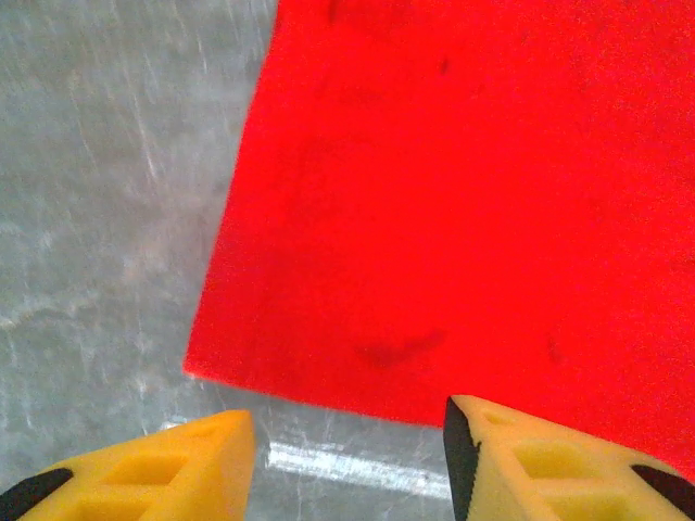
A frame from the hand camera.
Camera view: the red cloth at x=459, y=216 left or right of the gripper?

right

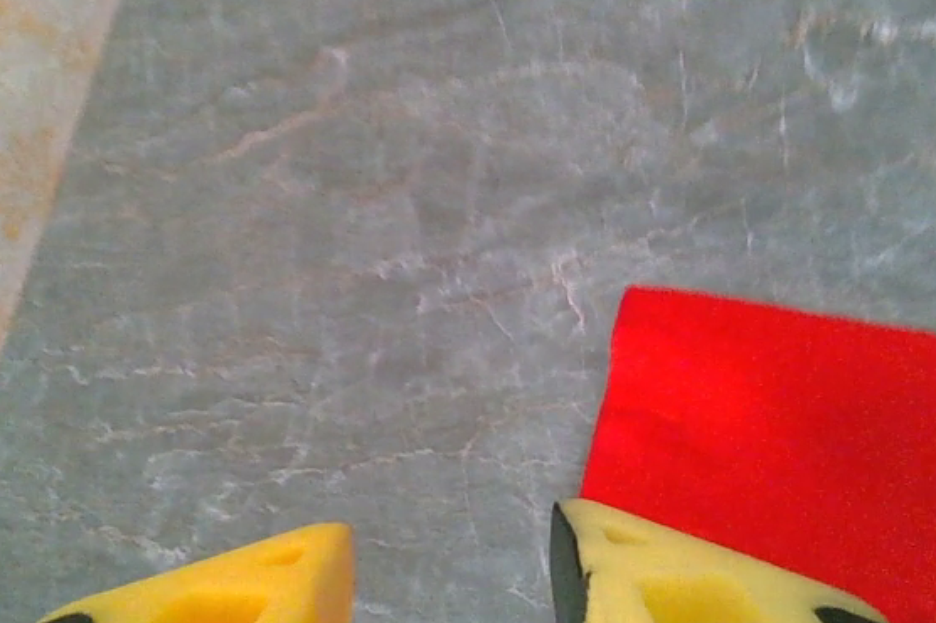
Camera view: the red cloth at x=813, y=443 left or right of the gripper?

right

